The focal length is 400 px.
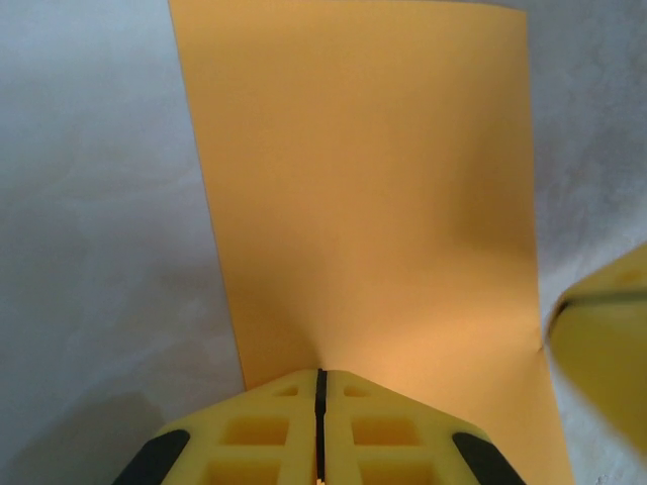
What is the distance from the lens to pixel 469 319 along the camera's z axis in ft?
0.391

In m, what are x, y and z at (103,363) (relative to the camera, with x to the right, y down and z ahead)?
(-0.038, 0.021, 0.071)

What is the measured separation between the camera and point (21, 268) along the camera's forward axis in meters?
0.063

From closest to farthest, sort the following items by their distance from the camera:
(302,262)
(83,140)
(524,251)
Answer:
(83,140) < (302,262) < (524,251)

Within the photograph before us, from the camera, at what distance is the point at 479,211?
11.6cm

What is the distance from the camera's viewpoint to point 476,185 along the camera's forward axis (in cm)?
11.4

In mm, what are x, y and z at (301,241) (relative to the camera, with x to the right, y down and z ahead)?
(-3, -1, 88)

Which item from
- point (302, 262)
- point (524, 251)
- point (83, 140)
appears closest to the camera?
point (83, 140)

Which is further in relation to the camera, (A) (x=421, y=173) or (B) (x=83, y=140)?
(A) (x=421, y=173)

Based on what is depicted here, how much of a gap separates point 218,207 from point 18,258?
0.034 metres

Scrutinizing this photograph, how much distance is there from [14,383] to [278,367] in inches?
1.88

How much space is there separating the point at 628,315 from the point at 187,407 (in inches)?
3.31

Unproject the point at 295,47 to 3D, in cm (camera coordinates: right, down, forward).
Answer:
(-0.4, -4.1, 8.2)

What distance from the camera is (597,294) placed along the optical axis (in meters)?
0.077

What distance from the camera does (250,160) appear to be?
8.0 cm

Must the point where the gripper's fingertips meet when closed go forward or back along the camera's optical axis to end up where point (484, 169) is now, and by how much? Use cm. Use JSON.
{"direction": "forward", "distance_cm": 2.1}

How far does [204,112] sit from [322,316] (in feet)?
0.167

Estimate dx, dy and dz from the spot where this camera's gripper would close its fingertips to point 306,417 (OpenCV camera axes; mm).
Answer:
(-3, -5, -25)

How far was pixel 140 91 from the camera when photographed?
69 millimetres

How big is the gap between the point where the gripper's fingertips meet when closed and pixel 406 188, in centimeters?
5.4

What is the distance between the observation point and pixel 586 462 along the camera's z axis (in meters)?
0.168

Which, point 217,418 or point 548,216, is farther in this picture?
point 548,216

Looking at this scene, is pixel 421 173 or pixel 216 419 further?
pixel 421 173

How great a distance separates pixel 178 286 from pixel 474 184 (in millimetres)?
85

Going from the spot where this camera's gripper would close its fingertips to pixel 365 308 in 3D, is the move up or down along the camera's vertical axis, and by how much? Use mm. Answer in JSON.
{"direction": "up", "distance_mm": 19}

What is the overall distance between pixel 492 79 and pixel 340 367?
91mm

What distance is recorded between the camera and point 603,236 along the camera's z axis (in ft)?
0.503
